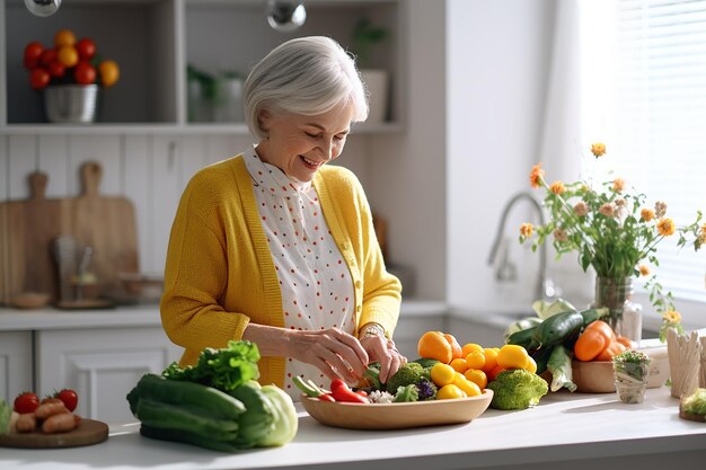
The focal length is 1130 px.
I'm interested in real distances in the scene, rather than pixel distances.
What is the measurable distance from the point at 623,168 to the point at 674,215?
329 mm

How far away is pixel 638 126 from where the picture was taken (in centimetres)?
375

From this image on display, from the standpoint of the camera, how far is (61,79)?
403 cm

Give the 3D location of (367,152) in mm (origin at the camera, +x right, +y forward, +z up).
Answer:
(58, 4621, 337)

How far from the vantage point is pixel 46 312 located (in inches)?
153

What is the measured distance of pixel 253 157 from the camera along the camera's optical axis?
8.23 ft

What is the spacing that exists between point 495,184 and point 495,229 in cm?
16

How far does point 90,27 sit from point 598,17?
189 centimetres

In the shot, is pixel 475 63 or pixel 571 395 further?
pixel 475 63

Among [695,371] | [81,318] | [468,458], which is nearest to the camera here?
[468,458]

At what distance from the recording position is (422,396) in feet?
6.89

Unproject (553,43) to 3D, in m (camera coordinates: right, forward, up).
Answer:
(0.73, 4.13, 0.70)

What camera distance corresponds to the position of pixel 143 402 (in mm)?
1987

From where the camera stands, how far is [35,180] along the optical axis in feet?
13.9

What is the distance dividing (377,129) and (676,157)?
3.79 ft

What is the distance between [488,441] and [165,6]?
2.64 meters

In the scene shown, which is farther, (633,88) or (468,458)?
(633,88)

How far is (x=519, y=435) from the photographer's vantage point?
2.02 metres

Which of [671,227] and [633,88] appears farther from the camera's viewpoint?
[633,88]

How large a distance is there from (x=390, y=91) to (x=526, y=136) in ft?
1.90

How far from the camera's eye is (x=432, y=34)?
13.4 ft

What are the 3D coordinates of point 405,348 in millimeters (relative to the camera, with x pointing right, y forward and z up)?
(187, 4023, -405)

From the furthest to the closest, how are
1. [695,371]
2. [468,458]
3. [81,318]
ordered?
1. [81,318]
2. [695,371]
3. [468,458]
